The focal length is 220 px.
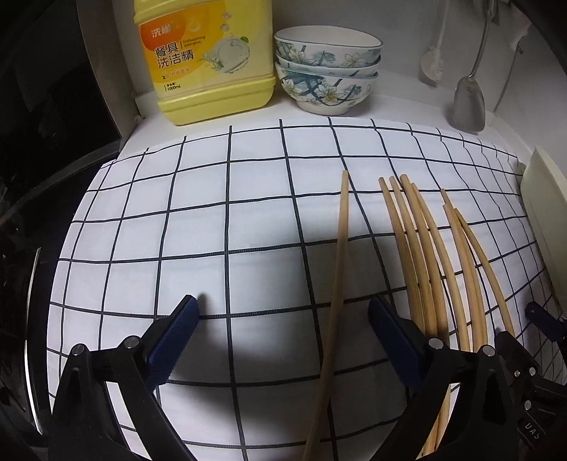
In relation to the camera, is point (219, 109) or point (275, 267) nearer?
point (275, 267)

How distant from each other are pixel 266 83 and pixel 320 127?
0.086 meters

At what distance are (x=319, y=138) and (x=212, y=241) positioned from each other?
0.127 m

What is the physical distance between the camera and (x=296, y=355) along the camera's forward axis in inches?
3.94

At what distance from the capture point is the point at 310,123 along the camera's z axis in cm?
18.3

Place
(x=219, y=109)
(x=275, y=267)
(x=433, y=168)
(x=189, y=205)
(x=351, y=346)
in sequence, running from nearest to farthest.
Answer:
(x=351, y=346)
(x=275, y=267)
(x=189, y=205)
(x=433, y=168)
(x=219, y=109)

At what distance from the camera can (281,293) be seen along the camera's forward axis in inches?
4.62

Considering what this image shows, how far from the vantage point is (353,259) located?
0.127 metres

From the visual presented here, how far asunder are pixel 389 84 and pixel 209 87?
0.905ft

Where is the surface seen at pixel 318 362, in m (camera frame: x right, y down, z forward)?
(0.018, 0.065, 0.098)

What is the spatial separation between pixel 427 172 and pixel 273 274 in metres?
0.173

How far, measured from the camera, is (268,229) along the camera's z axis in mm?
138

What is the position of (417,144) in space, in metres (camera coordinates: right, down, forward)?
(0.140, -0.096, 0.181)

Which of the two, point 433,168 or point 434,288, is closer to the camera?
point 434,288

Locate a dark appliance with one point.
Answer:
(43, 106)

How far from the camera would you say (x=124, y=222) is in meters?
0.140

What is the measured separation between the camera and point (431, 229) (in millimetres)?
137

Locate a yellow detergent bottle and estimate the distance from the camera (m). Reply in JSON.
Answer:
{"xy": [206, 60], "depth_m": 0.150}

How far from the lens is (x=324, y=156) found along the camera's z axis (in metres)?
0.170
